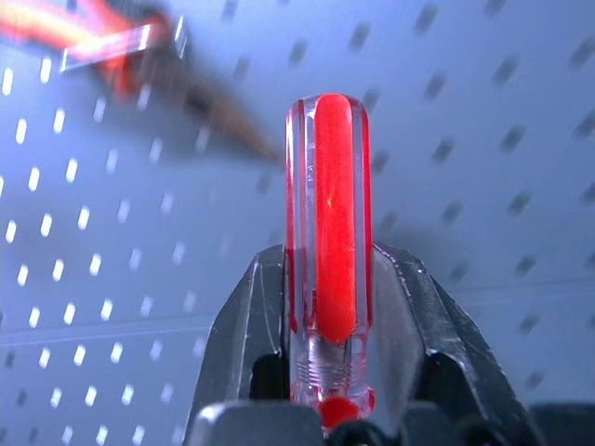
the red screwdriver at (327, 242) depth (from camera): 9.2 cm.
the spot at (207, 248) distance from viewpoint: 15.4 cm.
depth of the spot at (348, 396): 9.4 cm.
